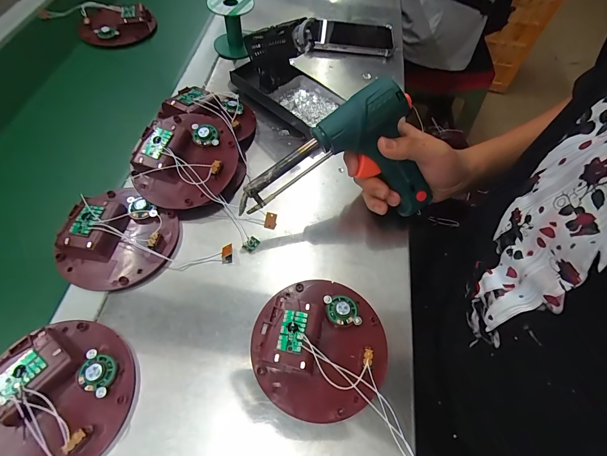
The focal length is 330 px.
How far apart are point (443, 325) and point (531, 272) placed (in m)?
0.151

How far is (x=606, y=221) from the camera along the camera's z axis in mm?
183

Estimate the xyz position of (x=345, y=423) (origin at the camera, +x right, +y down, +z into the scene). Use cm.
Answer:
(3.5, 16.1, 26.9)

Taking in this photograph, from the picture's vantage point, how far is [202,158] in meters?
0.362

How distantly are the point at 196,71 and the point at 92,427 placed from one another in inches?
19.05

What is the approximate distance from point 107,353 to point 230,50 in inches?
18.49

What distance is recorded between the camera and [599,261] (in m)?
0.182

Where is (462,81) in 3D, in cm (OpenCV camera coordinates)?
(50.2, -46.0, 102.5)

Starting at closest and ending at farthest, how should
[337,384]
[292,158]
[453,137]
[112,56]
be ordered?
[337,384] → [292,158] → [112,56] → [453,137]

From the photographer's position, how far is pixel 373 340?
11.87 inches

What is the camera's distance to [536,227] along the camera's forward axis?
229mm

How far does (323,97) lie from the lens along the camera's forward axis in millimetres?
462

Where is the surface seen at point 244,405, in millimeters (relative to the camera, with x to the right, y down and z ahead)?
(-49, 148, 271)

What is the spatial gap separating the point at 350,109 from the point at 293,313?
193 mm

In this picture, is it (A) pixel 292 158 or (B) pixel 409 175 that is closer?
(A) pixel 292 158

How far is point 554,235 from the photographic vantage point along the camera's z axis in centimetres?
21.2

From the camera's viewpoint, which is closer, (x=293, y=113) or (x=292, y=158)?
(x=292, y=158)

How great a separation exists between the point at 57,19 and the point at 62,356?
0.599 meters

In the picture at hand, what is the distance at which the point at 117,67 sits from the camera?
58.9 cm

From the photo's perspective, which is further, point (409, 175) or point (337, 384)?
point (409, 175)

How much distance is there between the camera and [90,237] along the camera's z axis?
1.069ft

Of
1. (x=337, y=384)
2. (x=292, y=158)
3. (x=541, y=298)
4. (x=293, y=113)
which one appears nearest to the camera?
(x=541, y=298)

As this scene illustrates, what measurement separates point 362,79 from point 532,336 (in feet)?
1.412
